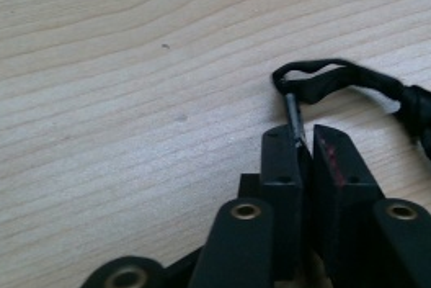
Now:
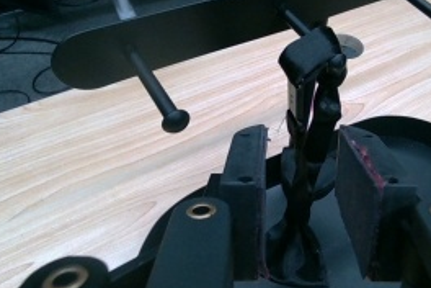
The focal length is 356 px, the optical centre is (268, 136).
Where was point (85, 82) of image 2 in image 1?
moved
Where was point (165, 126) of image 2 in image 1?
moved
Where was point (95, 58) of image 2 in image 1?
out of view
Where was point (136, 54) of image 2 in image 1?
moved
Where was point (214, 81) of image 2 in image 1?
out of view
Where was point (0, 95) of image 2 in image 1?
out of view
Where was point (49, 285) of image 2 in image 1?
on the gripper
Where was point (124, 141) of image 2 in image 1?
out of view
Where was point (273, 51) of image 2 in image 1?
out of view
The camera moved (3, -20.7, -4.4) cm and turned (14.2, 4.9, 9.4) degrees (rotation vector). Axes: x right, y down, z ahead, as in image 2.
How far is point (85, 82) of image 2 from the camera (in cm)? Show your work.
Match in image 1: it moved, so can't triangulate
Depth ~ 12.8 cm
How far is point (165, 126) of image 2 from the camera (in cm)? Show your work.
Match in image 1: it moved, so can't triangulate
Depth ~ 10.9 cm
